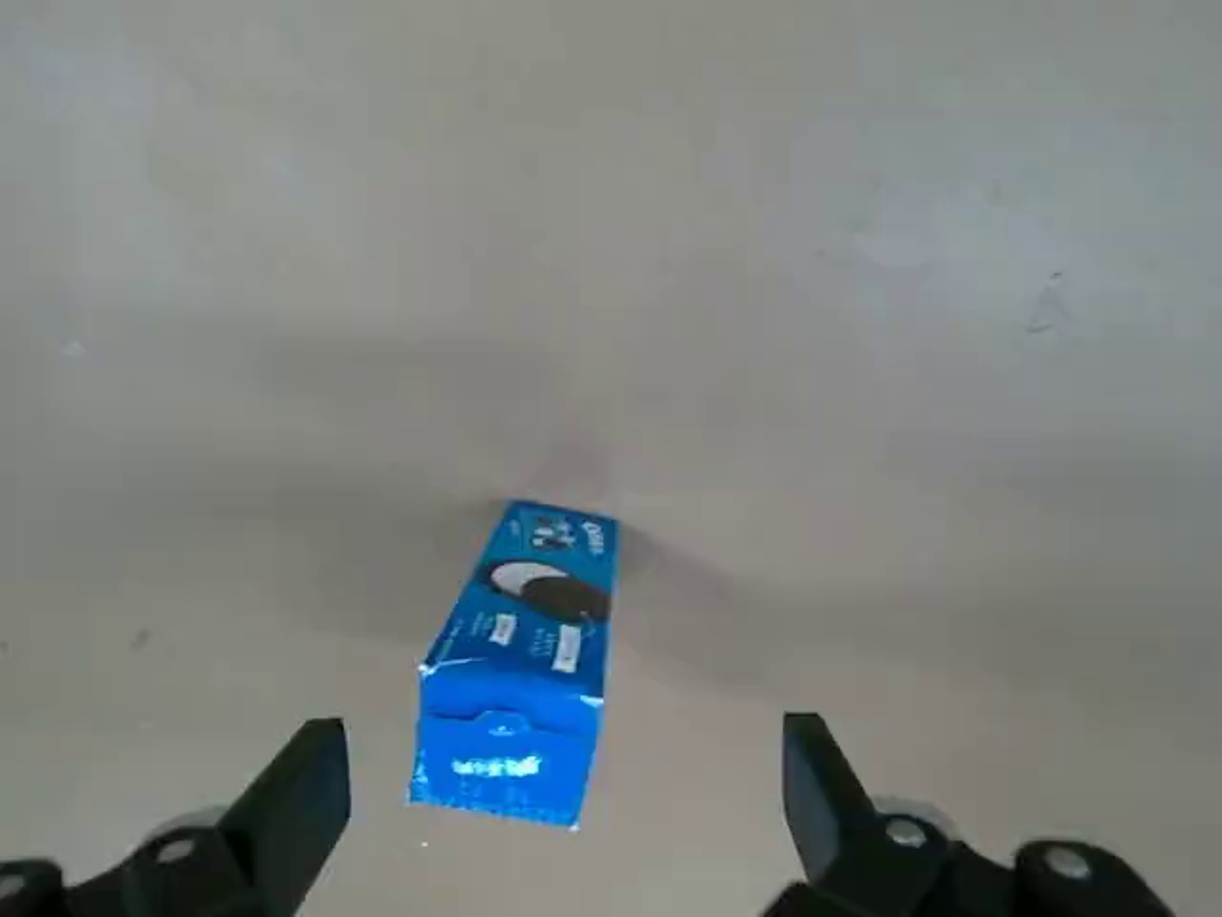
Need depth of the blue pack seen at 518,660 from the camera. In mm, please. About 250mm.
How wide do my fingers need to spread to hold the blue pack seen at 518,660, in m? Somewhere near 0.060m.
